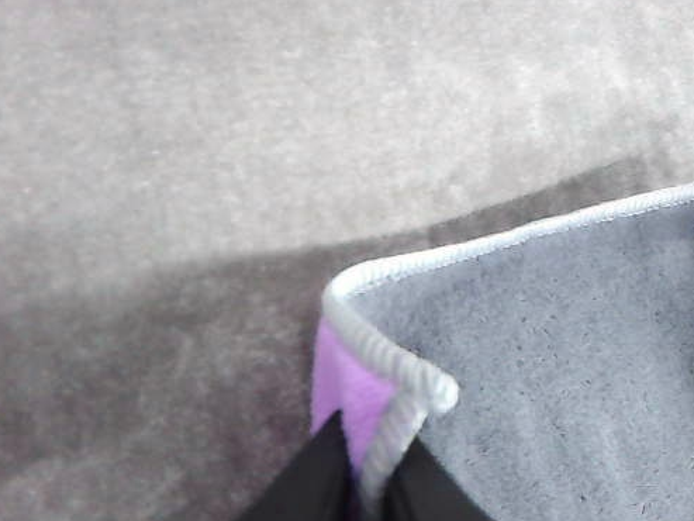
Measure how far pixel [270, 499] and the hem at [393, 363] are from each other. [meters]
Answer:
0.031 m
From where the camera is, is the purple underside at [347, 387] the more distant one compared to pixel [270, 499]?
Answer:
yes
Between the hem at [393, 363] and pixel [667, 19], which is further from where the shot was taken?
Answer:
pixel [667, 19]
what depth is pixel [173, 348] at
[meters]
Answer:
0.132 m
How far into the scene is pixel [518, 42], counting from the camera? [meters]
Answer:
0.215 m
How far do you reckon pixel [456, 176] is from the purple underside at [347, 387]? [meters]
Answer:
0.091 m
